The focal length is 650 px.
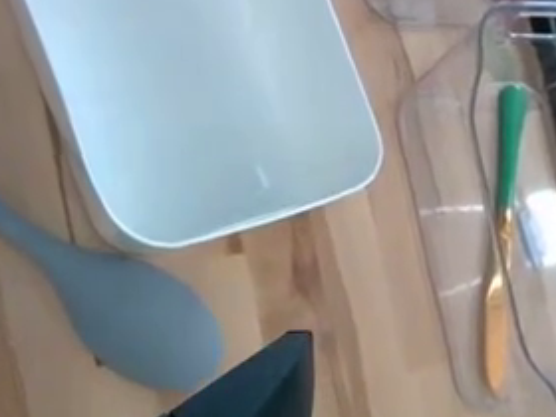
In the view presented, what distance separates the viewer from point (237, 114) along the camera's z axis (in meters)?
0.394

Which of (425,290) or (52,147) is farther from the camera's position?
(425,290)

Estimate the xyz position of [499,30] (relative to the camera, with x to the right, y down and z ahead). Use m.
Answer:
(0.170, -0.137, 0.484)

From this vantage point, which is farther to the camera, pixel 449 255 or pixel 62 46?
pixel 449 255

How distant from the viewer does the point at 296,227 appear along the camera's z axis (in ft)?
1.290

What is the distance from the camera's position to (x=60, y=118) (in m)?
0.330

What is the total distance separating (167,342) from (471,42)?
0.306 m

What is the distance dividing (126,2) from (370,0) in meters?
0.161

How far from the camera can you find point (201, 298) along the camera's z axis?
364mm

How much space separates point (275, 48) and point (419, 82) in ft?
0.377

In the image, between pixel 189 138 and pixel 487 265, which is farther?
pixel 487 265

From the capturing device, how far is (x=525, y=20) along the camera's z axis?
42.7 cm

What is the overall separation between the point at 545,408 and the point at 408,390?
0.117 m

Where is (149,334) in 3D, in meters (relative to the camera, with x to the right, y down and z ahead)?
(-0.064, 0.066, 0.349)

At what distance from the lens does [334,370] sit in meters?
0.382

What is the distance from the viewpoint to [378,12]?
17.68 inches

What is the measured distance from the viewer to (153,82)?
38.0 centimetres

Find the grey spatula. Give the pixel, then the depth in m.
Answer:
(68,269), 0.344 m

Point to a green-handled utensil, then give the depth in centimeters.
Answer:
(503, 239), 44.5 centimeters
